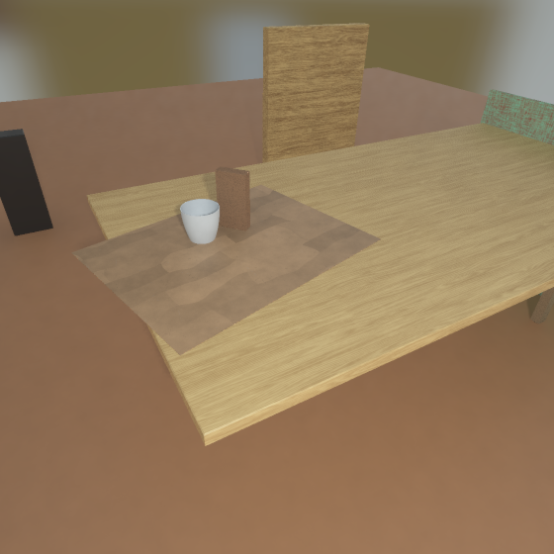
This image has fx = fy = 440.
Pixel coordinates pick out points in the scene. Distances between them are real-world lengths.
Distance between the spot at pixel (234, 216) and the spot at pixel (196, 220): 12.7 cm
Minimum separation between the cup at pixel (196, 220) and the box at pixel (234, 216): 2.4 cm
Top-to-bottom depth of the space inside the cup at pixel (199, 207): 8.0 cm
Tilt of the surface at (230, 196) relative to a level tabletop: 90 deg
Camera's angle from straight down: 55 deg
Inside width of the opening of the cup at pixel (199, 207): 8.9 cm
